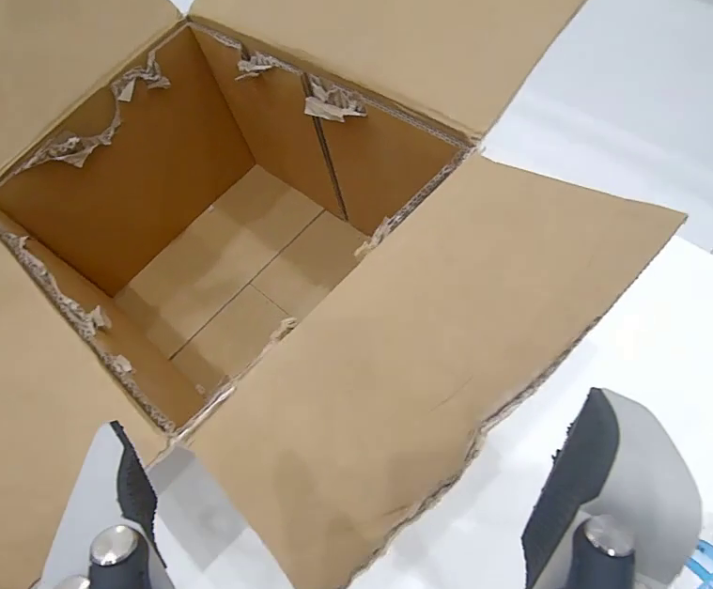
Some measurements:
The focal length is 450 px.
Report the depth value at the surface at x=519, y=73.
~27.5 cm

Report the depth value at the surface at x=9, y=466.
~23.3 cm

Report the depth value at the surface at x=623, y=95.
~135.5 cm

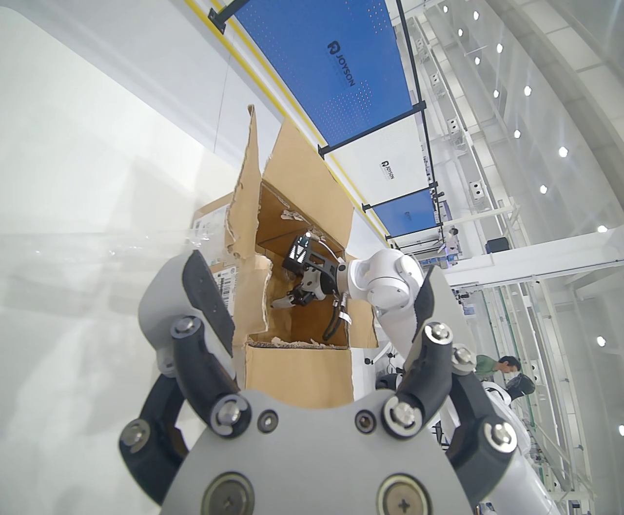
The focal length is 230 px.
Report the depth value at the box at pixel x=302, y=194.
~41.6 cm

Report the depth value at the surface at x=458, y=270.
~514.6 cm

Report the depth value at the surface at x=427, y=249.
~517.5 cm

